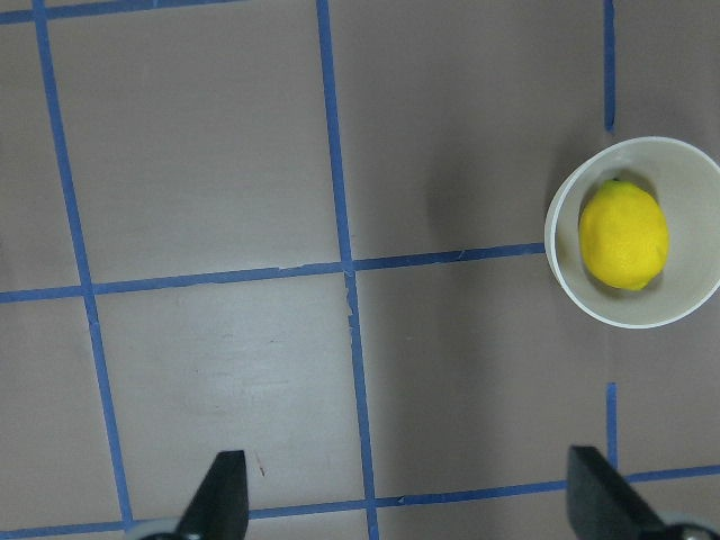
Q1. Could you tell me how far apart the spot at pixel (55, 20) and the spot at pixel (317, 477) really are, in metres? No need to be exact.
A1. ~0.47 m.

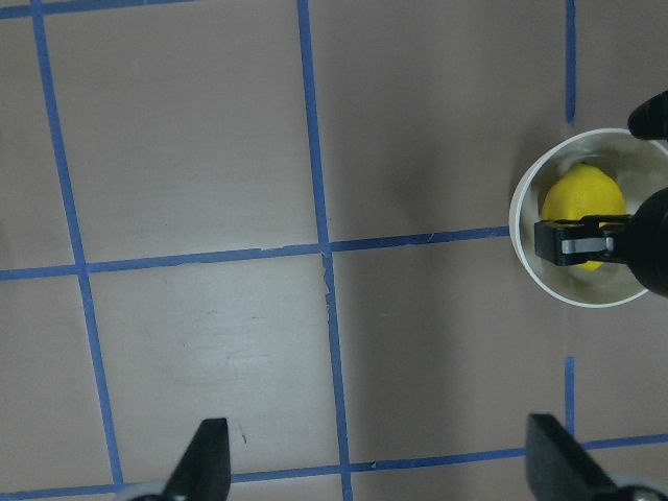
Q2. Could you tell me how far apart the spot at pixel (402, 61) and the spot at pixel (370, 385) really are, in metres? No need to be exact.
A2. ~0.32 m.

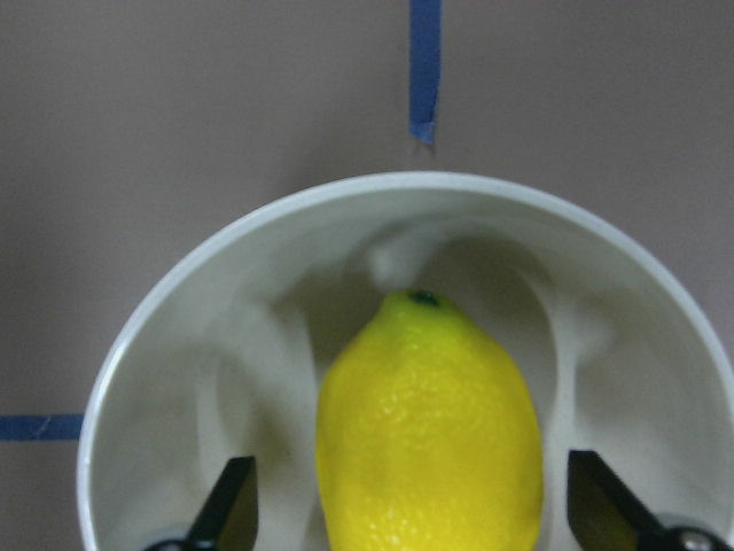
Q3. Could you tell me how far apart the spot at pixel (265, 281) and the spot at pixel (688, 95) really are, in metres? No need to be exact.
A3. ~0.15 m.

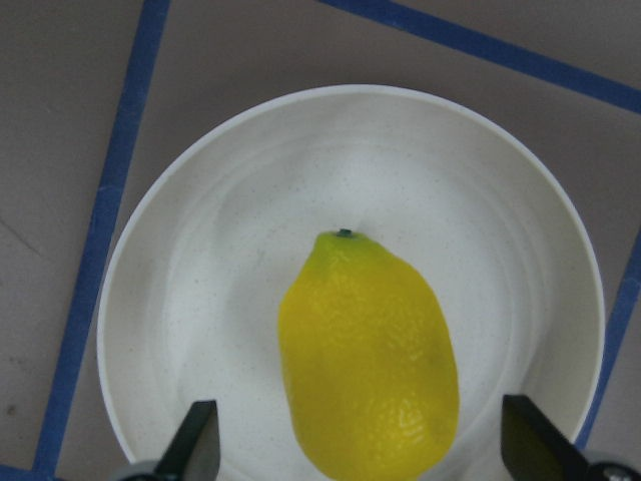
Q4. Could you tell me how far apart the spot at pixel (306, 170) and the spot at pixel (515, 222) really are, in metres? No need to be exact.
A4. ~0.09 m.

